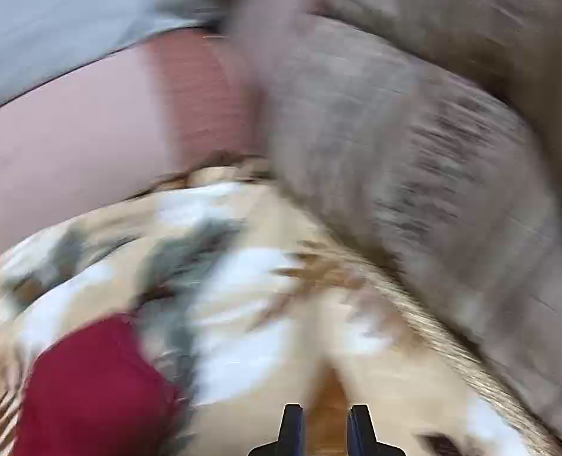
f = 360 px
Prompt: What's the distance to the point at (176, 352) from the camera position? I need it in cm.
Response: 23.8cm.

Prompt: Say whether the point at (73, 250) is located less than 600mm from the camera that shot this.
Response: Yes.

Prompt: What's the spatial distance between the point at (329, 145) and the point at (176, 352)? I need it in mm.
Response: 201mm.

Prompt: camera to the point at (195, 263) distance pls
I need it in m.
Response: 0.305m.

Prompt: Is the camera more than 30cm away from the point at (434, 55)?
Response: No.

